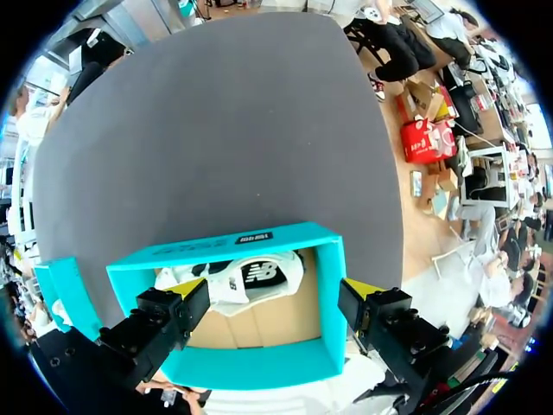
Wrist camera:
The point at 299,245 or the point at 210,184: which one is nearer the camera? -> the point at 299,245
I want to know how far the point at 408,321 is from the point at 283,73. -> ~45.2 centimetres
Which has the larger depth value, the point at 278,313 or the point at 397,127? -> the point at 397,127
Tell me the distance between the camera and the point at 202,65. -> ~31.3 centimetres
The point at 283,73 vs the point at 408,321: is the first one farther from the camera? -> yes
